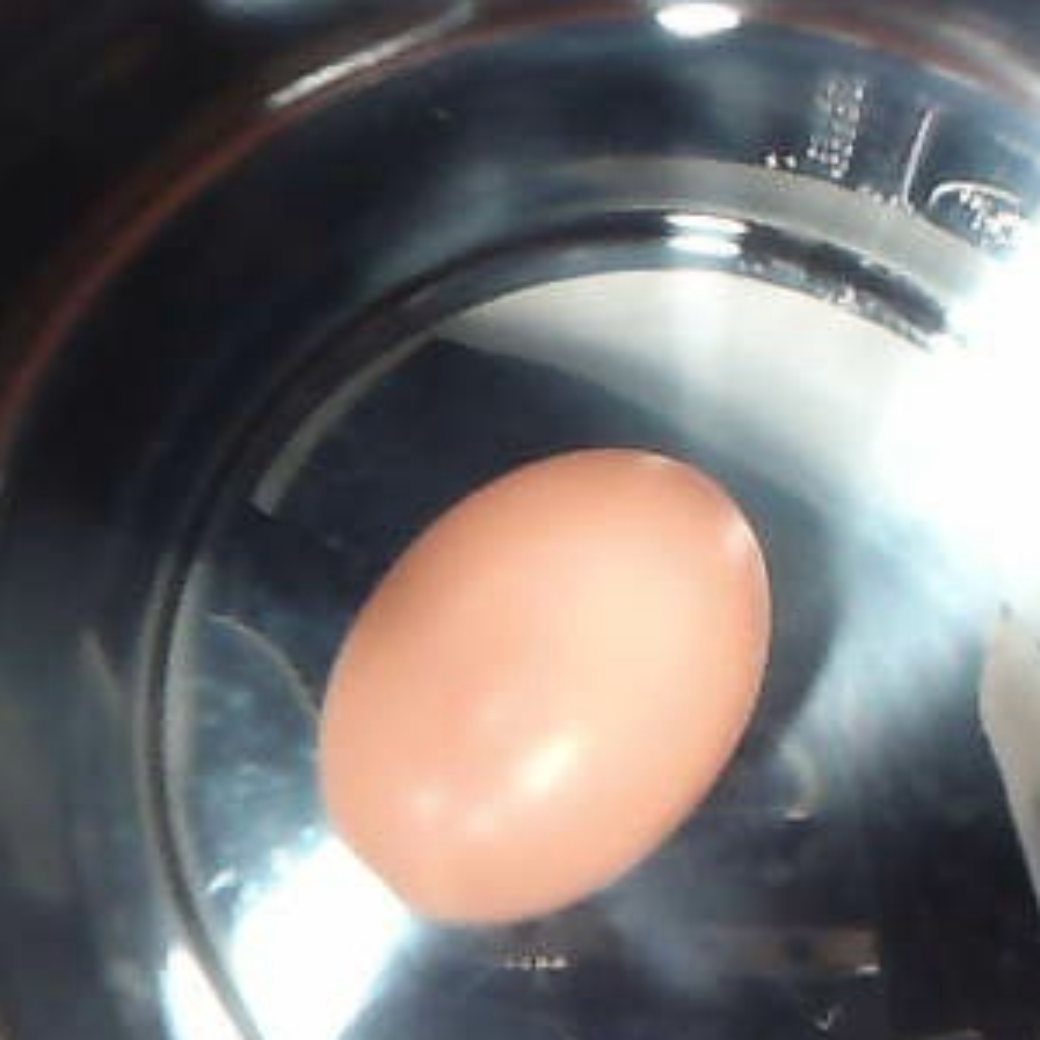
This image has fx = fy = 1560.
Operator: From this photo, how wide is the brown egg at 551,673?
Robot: Roughly 5.5 cm.
